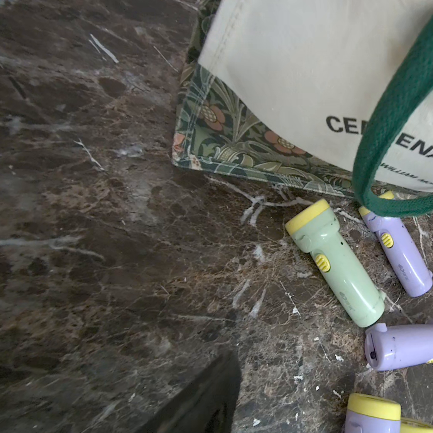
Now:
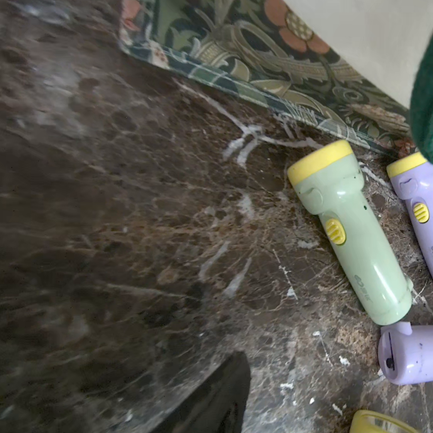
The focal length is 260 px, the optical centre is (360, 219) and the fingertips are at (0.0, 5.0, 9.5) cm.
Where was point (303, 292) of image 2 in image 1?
[304, 309]
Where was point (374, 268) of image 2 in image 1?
[352, 286]
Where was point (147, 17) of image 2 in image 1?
[188, 141]
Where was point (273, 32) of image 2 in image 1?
[270, 145]
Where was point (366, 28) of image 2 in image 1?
[324, 145]
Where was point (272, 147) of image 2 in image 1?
[273, 209]
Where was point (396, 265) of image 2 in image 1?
[369, 282]
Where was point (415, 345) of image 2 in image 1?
[389, 338]
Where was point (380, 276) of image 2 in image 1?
[357, 291]
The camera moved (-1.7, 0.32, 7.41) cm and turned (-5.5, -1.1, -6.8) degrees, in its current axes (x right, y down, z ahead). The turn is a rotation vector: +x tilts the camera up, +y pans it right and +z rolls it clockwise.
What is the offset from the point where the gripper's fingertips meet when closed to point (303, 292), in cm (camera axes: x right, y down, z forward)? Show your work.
In image 1: (304, 309)
Lens distortion: small, but non-square pixels can throw off triangulation
Estimated depth ≈ 17.3 cm
Right of the camera ≈ -3.8 cm
Down from the camera ≈ 4.6 cm
From the fingertips = (right, down, depth) - fingertips = (-3.8, 4.6, 17.3) - (0.0, 5.0, 9.5) = (-3.8, -0.4, 7.8) cm
Would closing now pinch that exact spot? no
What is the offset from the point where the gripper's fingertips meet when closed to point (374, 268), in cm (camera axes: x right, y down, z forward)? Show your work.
In image 1: (352, 286)
Lens distortion: small
Without the rotation = (352, 286) rotated by (5.5, 1.1, 6.8) degrees = (351, 259)
Disparity in x = 351 - 374 = -23 px
Pixels from centre = 351 - 360 = -9 px
Depth = (focal length · move right - pixels from centre · move ahead) / disparity = (260 · (-1.7) - (-9) · 7.41) / (-23) = (-442 - (-66.69)) / (-23) = -375.31 / (-23) = 16.3 cm
Right of the camera ≈ 0.9 cm
Down from the camera ≈ 2.9 cm
From the fingertips = (right, down, depth) - fingertips = (0.9, 2.9, 16.3) - (0.0, 5.0, 9.5) = (0.9, -2.1, 6.8) cm
Would closing now pinch that exact spot? no
